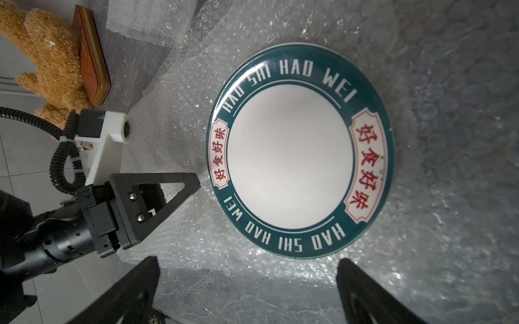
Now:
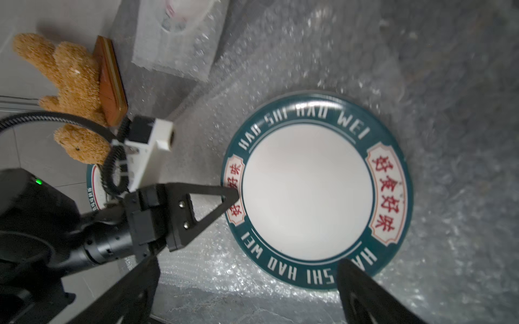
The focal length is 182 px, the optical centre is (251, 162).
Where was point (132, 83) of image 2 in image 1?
[113, 56]
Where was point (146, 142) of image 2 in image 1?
moved
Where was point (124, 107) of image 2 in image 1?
[106, 85]
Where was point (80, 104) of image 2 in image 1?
[60, 82]
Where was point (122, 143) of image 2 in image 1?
moved
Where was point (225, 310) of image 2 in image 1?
[211, 295]
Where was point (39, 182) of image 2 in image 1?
moved
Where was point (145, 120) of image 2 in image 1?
moved
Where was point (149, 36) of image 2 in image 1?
out of view
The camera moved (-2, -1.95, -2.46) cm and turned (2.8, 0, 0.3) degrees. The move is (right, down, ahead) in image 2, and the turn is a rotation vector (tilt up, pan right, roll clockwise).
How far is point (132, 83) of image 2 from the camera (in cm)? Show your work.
Match in image 1: (113, 56)
Lens distortion: small, but non-square pixels can throw off triangulation
Estimated depth ≈ 42.9 cm
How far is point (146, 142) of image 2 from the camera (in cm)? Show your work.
Match in image 1: it moved, so can't triangulate
Estimated depth ≈ 19.4 cm
